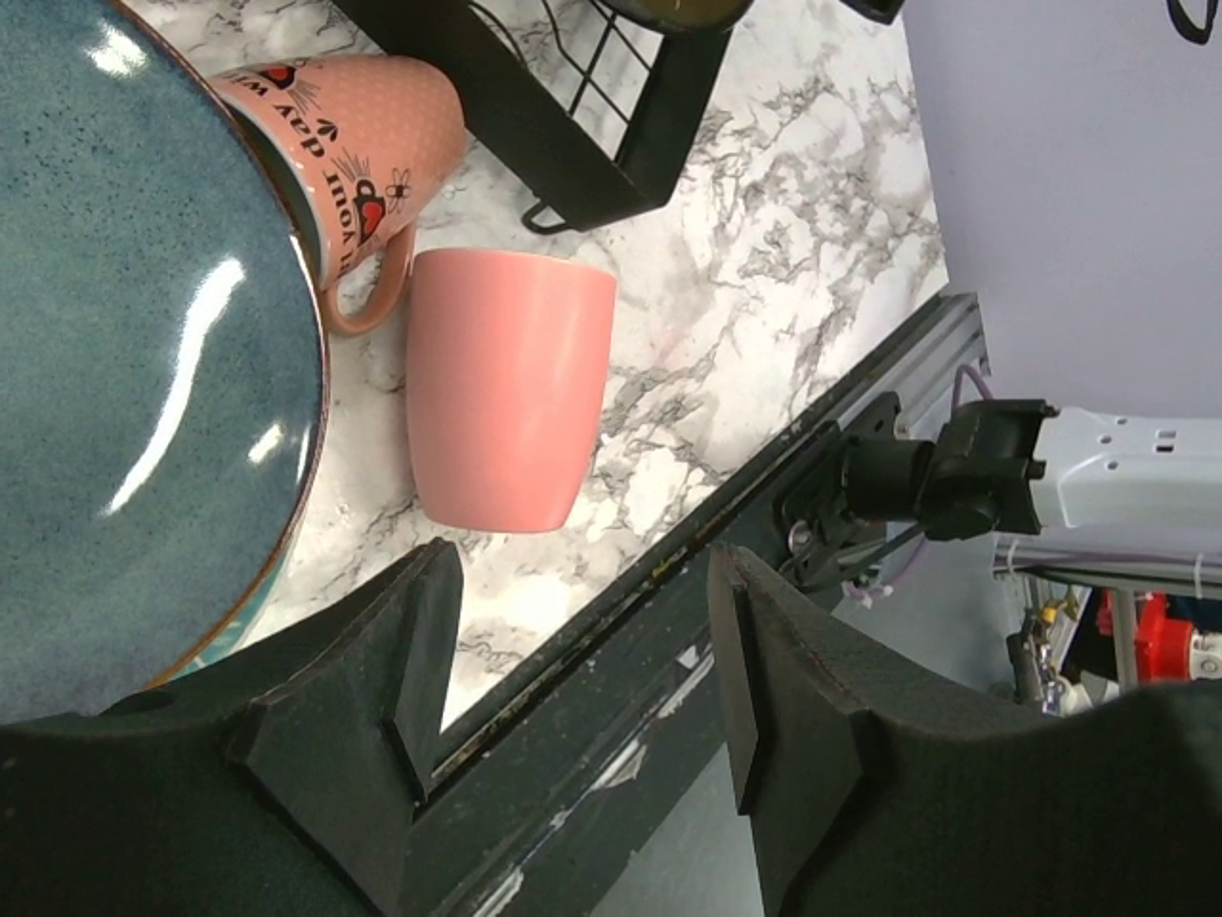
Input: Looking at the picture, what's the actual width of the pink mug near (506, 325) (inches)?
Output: 3.0
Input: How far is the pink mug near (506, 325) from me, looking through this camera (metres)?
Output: 0.270
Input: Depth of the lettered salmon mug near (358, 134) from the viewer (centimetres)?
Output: 23.4
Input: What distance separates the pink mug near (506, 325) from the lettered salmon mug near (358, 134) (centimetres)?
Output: 7.7
